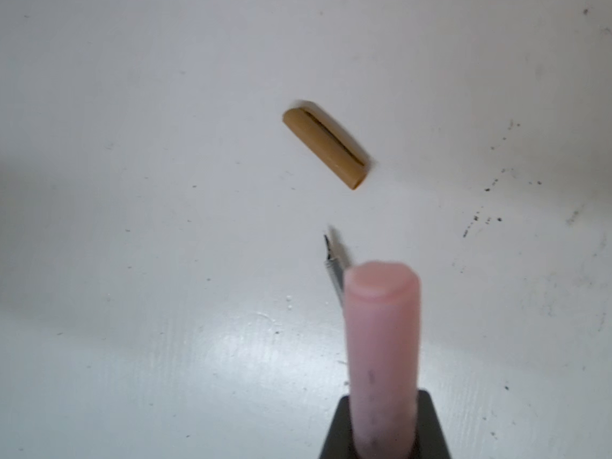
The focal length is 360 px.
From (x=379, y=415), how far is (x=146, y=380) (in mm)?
252

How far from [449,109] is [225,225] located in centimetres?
15.2

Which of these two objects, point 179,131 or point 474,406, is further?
point 179,131

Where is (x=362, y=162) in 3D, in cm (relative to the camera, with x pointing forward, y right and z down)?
(20.6, 3.4, -3.6)

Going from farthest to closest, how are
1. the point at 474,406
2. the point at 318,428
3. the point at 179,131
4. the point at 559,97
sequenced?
the point at 179,131, the point at 318,428, the point at 474,406, the point at 559,97

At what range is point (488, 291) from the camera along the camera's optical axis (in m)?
0.185

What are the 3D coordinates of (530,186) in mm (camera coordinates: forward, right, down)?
(171, 120, -21)

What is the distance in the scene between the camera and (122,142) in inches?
10.56

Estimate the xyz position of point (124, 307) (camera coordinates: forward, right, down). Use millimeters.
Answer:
(279, -118, 49)

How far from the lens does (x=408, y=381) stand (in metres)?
0.060

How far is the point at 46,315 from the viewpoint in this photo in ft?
1.000

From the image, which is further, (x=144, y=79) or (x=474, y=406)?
(x=144, y=79)

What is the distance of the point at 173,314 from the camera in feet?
0.867

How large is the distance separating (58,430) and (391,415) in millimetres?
326

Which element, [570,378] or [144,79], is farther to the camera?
[144,79]

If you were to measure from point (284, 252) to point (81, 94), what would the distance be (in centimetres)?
17.6

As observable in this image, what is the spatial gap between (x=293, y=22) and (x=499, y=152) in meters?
0.140

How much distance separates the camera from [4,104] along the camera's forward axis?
0.997 feet

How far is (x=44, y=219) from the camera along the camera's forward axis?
29.8 centimetres

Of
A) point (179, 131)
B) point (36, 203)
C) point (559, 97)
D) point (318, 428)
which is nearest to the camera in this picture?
point (559, 97)

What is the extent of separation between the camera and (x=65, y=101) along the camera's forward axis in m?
0.283

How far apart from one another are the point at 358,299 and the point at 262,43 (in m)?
0.208

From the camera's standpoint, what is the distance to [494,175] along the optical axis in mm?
178
